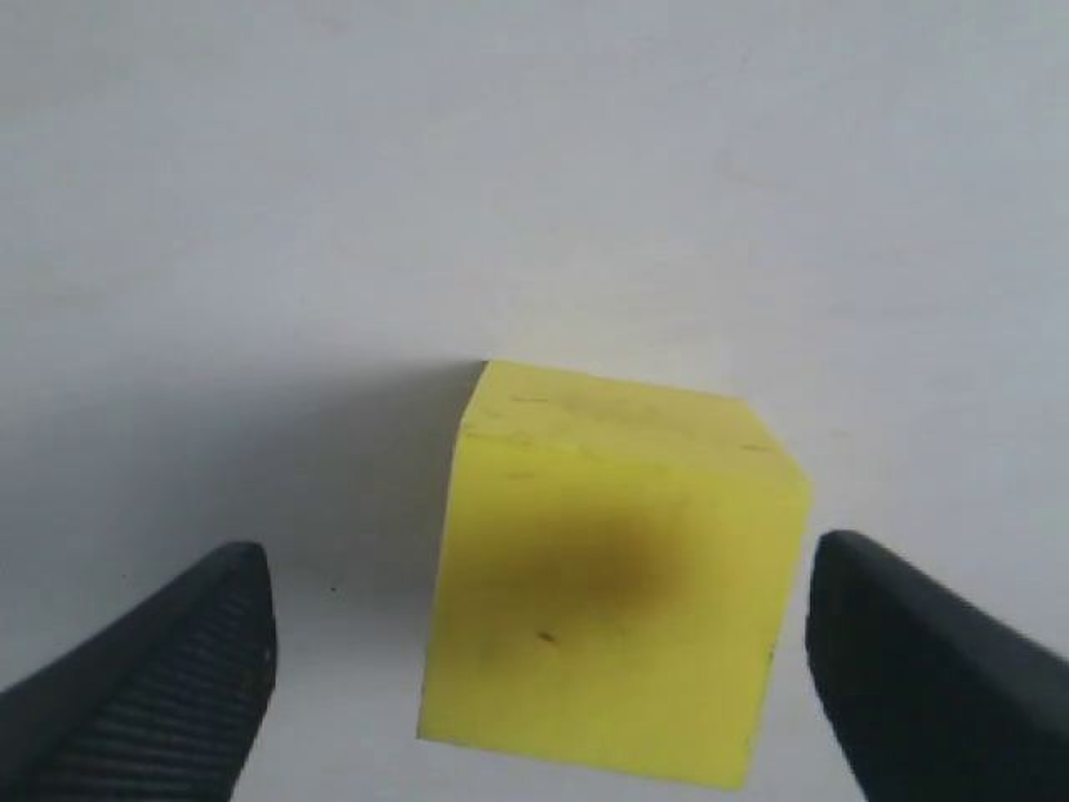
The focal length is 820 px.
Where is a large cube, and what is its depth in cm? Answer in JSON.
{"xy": [625, 518], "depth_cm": 14.0}
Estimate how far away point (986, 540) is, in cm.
20.1
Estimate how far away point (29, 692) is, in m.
0.078
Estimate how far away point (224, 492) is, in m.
0.207
